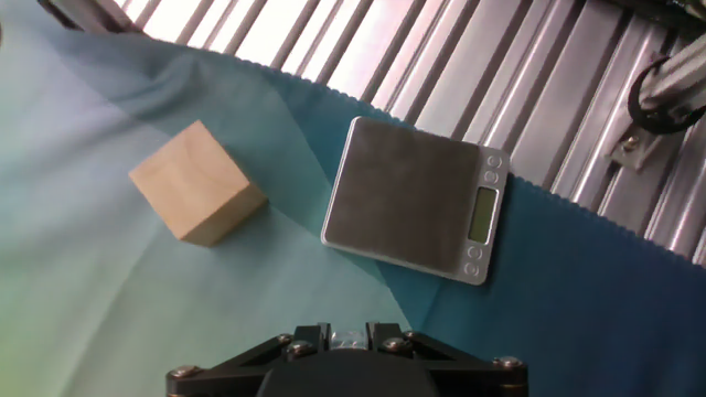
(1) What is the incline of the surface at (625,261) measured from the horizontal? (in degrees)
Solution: Roughly 1°
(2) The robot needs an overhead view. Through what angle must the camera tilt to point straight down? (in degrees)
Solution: Roughly 12°
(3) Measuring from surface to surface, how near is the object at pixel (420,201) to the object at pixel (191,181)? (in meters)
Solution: Roughly 0.05 m
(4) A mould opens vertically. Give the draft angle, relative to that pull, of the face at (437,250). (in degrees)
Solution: Roughly 88°
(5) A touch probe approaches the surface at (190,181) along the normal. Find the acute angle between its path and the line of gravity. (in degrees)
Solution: Roughly 0°
